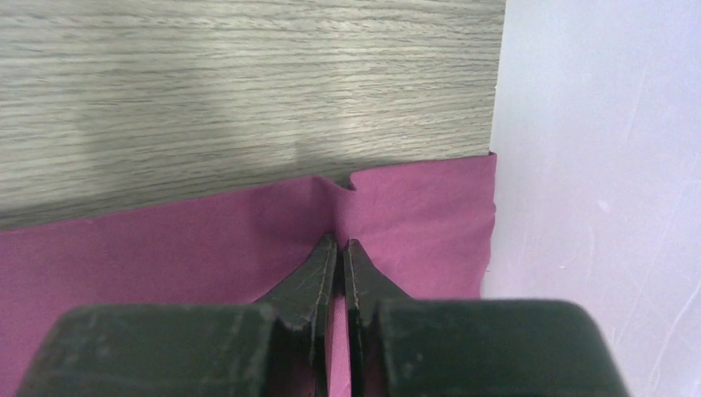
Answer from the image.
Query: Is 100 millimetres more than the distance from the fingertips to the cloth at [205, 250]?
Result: yes
